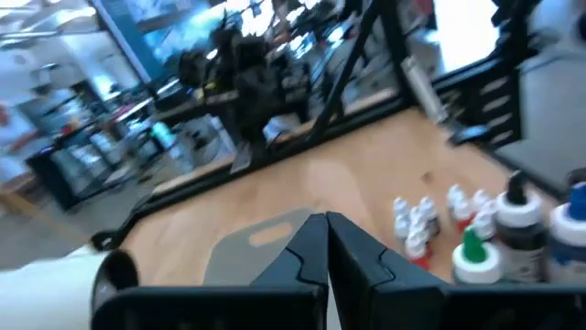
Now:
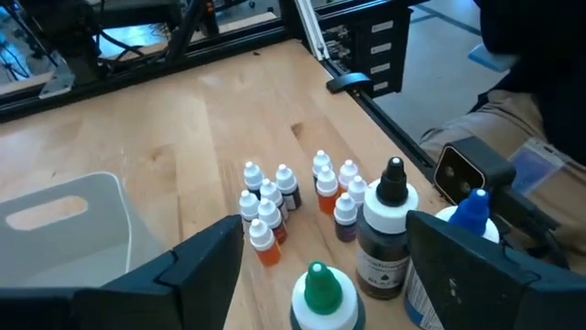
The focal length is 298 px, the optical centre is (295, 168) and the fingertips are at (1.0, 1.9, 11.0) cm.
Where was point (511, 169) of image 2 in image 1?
out of view
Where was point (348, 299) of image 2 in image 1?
[493, 256]
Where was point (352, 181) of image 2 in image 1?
[483, 206]
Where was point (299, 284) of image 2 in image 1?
[457, 251]
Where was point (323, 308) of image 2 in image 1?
[477, 258]
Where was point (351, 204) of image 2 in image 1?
[486, 220]
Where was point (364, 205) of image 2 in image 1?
[498, 212]
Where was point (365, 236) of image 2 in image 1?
[503, 235]
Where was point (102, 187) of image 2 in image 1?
[303, 215]
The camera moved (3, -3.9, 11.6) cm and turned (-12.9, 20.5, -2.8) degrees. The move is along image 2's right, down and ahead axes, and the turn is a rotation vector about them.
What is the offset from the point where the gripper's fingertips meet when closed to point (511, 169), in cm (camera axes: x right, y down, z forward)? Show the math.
Match in image 1: out of view, so can't triangulate
Depth by eye ≈ 20.5 cm
Right of the camera ≈ 15.1 cm
Down from the camera ≈ 0.1 cm
Offset = (right, down, depth) − fingertips = (15.1, 0.1, 20.5) − (1.0, 1.9, 11.0) = (14.1, -1.8, 9.5) cm
Between the fingers? no
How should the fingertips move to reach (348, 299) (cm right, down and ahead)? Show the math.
Match in image 1: (493, 256)
Lens distortion: small
Without the rotation = (493, 256) rotated by (12.9, -20.5, 2.8) degrees = (358, 184)
Shift in y = 184 − 299 = -115 px
Pixels from centre = 184 − 168 = 16 px
Depth = (focal length × move down − pixels from centre × move ahead) ÷ shift = (298 × (-3.9) − 16 × 11.6) ÷ (-115) = (-1162.2 − 185.6) ÷ (-115) = -1347.8 ÷ (-115) = 11.7 cm
Right of the camera = (x − centre x) × depth ÷ focal length = (348 − 295) × 11.7 ÷ 298 = 2.1 cm
Down from the camera = (y − centre y) × depth ÷ focal length = (299 − 168) × 11.7 ÷ 298 = 5.1 cm
Offset = (right, down, depth) − fingertips = (2.1, 5.1, 11.7) − (1.0, 1.9, 11.0) = (1.1, 3.2, 0.7) cm
Between the fingers? no
